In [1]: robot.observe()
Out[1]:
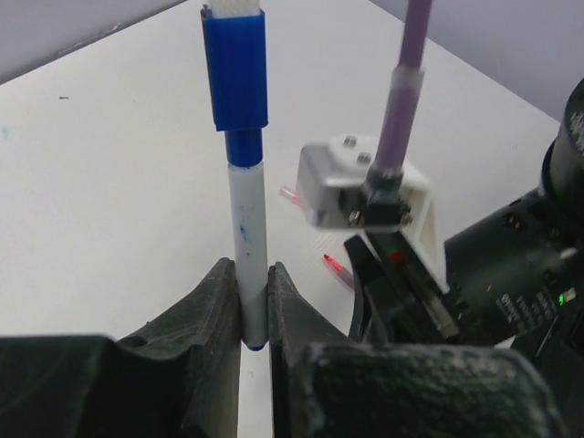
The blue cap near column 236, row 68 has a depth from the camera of 3.2in.
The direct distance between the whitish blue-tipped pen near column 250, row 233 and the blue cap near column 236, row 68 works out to 1.8in.
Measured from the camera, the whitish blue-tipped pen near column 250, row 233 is 4.3in away.
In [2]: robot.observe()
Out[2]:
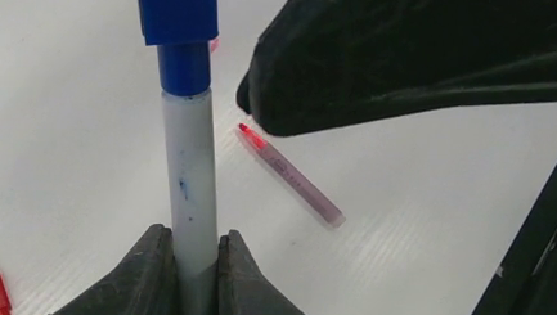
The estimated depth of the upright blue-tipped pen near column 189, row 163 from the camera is 4.1in.
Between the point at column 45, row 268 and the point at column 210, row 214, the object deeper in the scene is the point at column 45, row 268.
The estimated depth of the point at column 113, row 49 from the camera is 16.3in.
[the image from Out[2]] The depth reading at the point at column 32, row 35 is 15.6in.
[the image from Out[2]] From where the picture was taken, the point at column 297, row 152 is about 17.1in away.
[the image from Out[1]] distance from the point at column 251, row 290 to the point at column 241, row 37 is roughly 2.8in
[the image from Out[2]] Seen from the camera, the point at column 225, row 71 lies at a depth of 17.3in.
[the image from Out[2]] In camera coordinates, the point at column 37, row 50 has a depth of 15.5in.
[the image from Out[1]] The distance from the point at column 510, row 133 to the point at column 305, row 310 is 26.4in.
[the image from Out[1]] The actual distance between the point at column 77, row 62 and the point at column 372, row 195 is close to 22.4in.
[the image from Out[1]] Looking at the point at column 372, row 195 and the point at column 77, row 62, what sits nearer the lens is the point at column 372, row 195.
